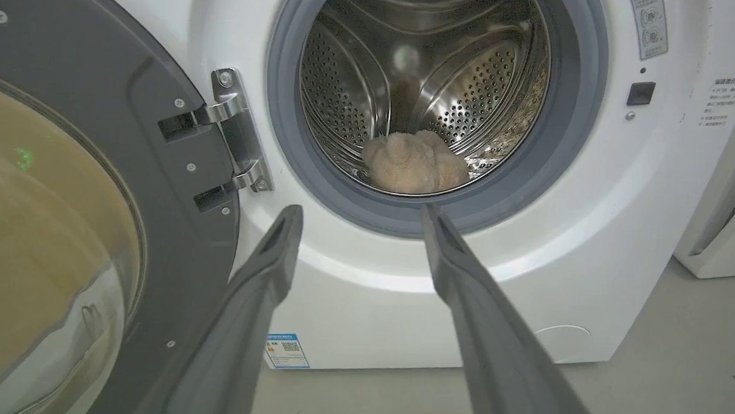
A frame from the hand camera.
In three-dimensional space, how far apart are point x=514, y=174 and point x=701, y=187?
196 millimeters

camera to point x=516, y=164 distance pls
Maybe 382 millimeters.

Which sits in front relative to the camera, the plush toy at x=415, y=163 or point x=701, y=187?
Closer: point x=701, y=187

Which of these is closer to the viewer: point x=514, y=174 or point x=324, y=373?
Closer: point x=514, y=174

